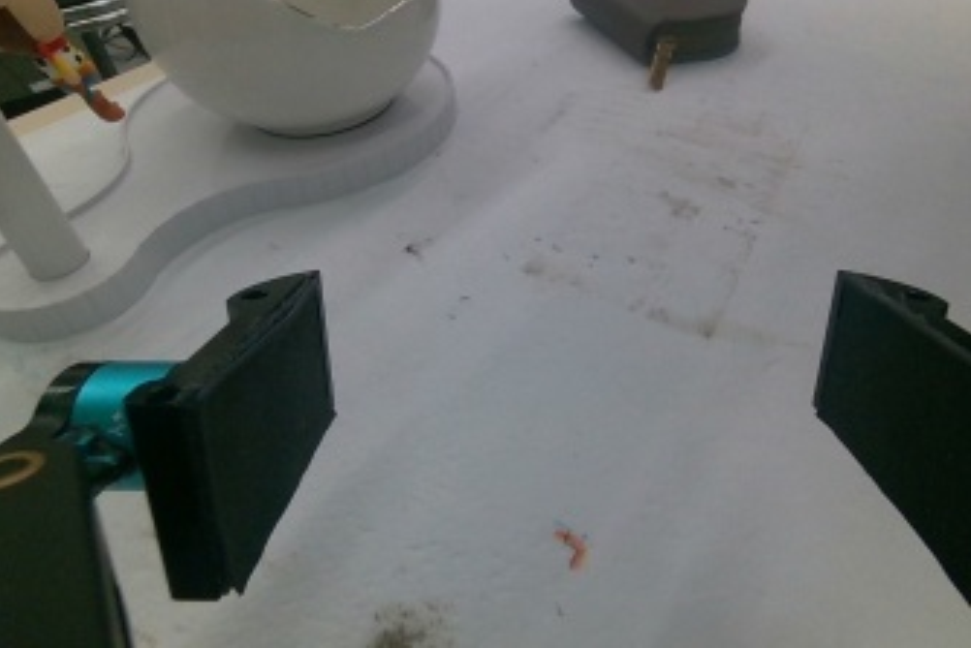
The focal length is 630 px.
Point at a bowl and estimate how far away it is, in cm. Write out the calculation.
Location: (289, 33)
Endpoints: (146, 43), (431, 43)
Apparent size = 431 − 146 = 285 px
Actual size ≈ 11.7 cm
Distance = focal length × actual size ÷ apparent size = 630 × 11.7 ÷ 285 = 25.9 cm
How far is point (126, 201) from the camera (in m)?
0.27
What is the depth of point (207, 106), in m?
0.27
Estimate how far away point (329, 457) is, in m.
0.18
